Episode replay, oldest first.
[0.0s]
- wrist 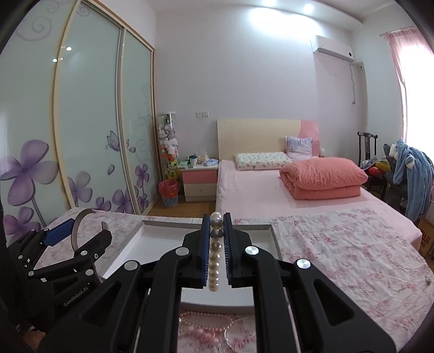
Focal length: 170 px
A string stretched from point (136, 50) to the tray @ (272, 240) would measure 7.4 feet.
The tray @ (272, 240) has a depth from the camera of 1.1 feet.
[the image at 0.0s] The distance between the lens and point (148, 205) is 6.3 feet.
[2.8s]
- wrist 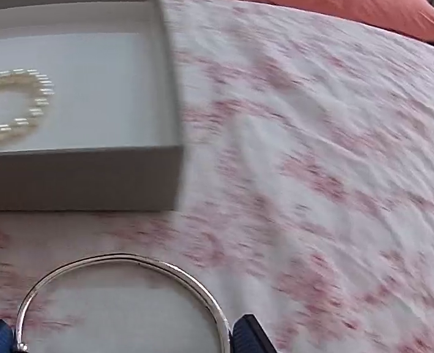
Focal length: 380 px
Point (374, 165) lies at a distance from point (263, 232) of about 0.3 feet.
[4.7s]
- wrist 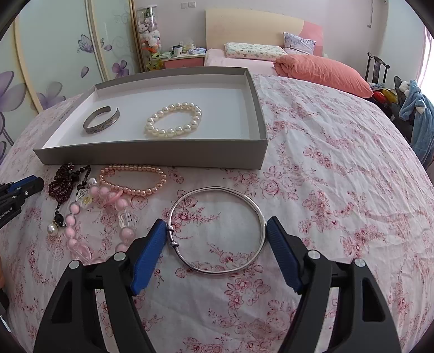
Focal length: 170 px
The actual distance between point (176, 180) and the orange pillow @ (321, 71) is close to 3.8 feet.
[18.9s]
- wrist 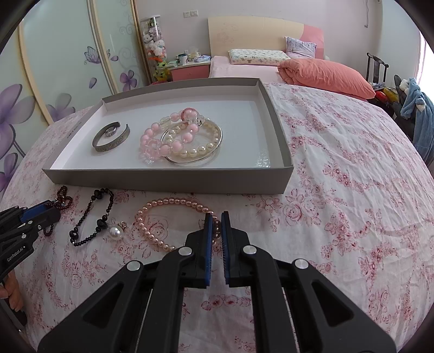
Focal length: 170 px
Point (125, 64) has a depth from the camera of 4.3 feet.
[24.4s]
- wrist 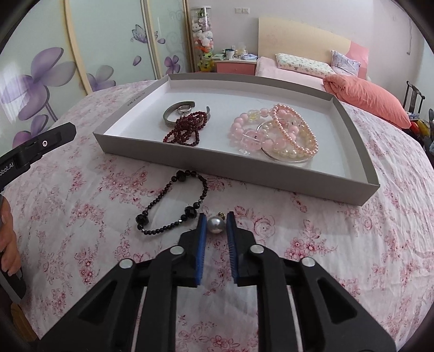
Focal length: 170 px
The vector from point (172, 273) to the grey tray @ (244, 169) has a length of 0.3 feet.
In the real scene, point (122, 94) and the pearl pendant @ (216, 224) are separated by 1.3 feet, point to point.
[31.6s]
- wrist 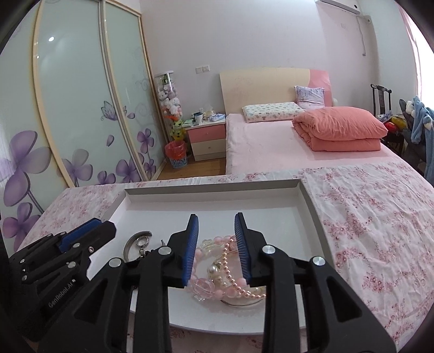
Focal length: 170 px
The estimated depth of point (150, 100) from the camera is 6.0 feet.
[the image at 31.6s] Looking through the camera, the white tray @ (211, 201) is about 0.9 feet away.
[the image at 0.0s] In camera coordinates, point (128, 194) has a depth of 5.1 feet.
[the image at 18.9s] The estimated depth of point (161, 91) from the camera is 0.9 feet.
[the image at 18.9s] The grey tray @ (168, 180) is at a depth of 0.4 feet.
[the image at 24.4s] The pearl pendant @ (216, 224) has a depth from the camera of 0.4 feet.
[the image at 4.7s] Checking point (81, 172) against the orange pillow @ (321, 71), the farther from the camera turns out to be the orange pillow @ (321, 71).
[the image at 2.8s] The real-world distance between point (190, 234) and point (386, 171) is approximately 0.4 feet.
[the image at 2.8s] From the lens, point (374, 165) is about 0.7 feet away.
